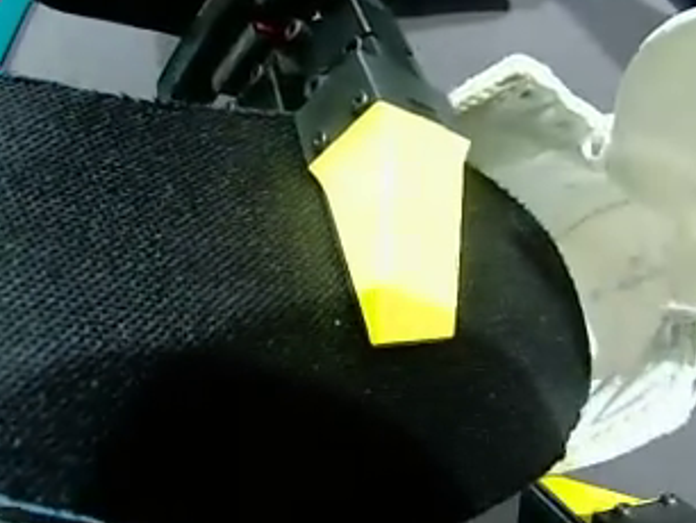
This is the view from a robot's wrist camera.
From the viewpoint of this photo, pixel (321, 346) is 2.8 inches away.
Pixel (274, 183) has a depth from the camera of 3.1 inches.
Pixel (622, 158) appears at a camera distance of 4.6 inches.
